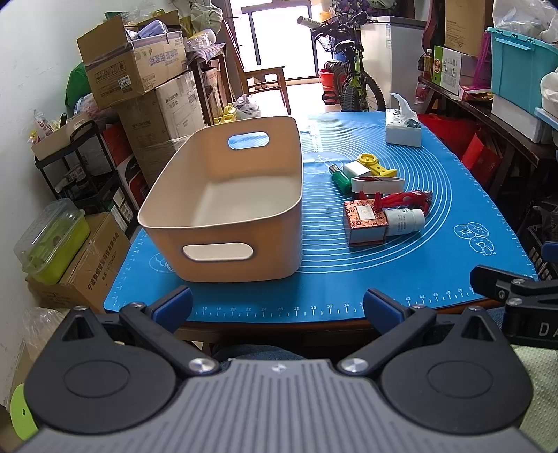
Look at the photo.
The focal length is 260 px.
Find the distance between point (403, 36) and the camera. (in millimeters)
1149 millimeters.
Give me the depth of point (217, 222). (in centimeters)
44 centimeters.
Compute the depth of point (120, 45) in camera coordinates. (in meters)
0.66 meters.
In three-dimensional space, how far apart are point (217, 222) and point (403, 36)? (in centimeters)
162 centimeters.
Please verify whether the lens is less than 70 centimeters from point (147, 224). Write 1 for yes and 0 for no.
1
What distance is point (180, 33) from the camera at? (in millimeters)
1000 millimeters.
